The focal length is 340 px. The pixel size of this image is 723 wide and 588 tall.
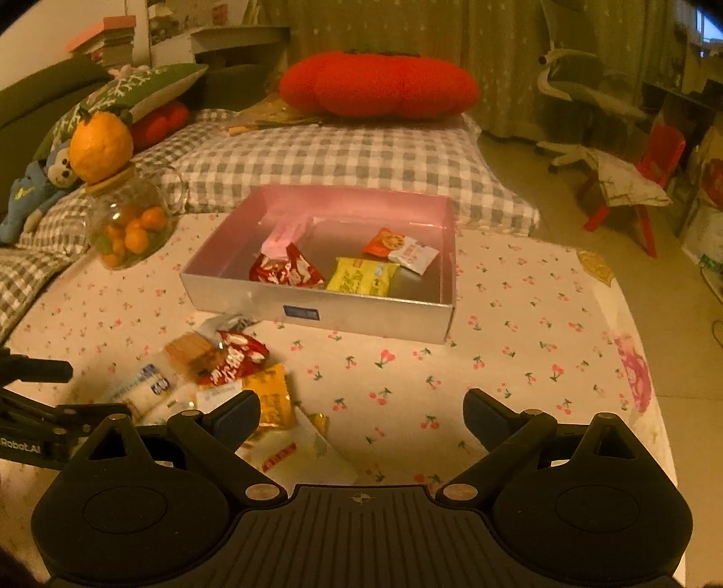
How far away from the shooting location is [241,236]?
393 mm

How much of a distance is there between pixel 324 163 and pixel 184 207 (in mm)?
235

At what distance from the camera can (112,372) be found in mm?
269

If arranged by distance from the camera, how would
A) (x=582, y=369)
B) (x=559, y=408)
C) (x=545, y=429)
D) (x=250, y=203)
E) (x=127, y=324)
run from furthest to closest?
(x=250, y=203) > (x=127, y=324) > (x=582, y=369) > (x=559, y=408) > (x=545, y=429)

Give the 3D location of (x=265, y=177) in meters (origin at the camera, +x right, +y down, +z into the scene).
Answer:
(-0.140, -0.194, 0.443)

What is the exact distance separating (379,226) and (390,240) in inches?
2.18

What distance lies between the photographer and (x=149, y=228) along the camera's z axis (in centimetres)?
40.0

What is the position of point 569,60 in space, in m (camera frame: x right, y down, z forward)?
(1.043, -1.263, 1.095)

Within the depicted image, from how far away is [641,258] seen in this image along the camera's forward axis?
939 mm

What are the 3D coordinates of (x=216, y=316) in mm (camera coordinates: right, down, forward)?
(-137, 5, 296)

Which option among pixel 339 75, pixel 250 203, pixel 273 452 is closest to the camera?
pixel 273 452

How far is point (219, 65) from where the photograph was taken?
1387 mm

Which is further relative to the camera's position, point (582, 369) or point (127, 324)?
point (127, 324)

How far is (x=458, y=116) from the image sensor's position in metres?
0.64

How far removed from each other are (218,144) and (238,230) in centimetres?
24.6

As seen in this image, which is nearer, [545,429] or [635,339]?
[545,429]

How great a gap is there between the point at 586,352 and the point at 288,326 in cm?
28.8

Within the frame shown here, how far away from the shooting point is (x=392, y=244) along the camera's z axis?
0.37m

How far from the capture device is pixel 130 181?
360 mm

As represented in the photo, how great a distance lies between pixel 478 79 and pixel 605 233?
117.6 centimetres

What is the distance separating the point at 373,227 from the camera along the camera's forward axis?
421 millimetres

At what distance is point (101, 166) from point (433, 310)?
1.425ft

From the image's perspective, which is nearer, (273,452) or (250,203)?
(273,452)
